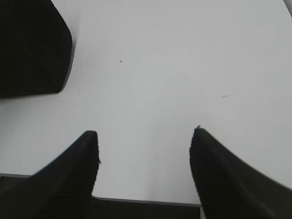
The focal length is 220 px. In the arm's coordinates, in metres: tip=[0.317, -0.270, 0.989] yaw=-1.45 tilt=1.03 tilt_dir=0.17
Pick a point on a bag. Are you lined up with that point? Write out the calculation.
Bag: at (32, 45)
Going straight down, the gripper lands at: (156, 212)
Error right in the image ~ -0.179 m
Error up in the image ~ 0.223 m
Image right, in the arm's axes = (cos(yaw), sin(yaw)) = (cos(-1.45), sin(-1.45)) = (0.121, -0.993)
Image up, in the arm's axes = (-sin(yaw), cos(yaw)) = (0.993, 0.121)
Move = error right * image right + error up * image up = -0.179 * (0.121, -0.993) + 0.223 * (0.993, 0.121) = (0.200, 0.205) m
New position = tip + move = (0.317, -0.270) + (0.200, 0.205) = (0.517, -0.065) m
Distance to move = sqrt(0.200**2 + 0.205**2) = 0.286 m
Lined up (within 0.02 m)? 0.286 >= 0.02, so no
